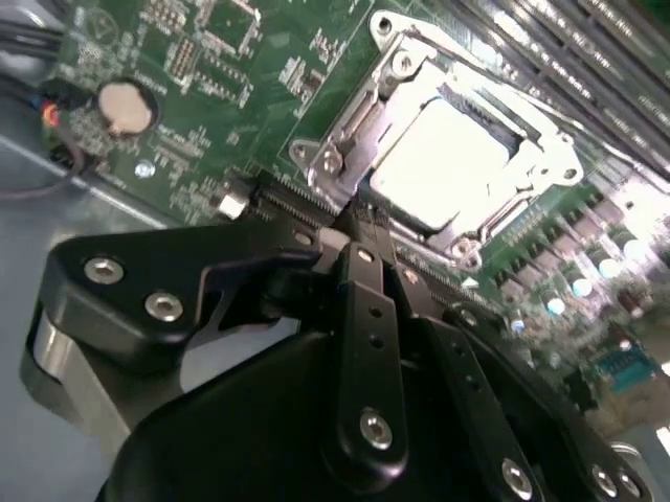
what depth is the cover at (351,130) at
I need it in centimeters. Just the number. 15.8
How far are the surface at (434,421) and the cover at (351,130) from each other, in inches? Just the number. 4.4
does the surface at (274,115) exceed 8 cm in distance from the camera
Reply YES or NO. YES
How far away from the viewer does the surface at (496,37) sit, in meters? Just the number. 0.140
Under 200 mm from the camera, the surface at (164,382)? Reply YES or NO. YES
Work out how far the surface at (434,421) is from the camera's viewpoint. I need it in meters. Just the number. 0.078
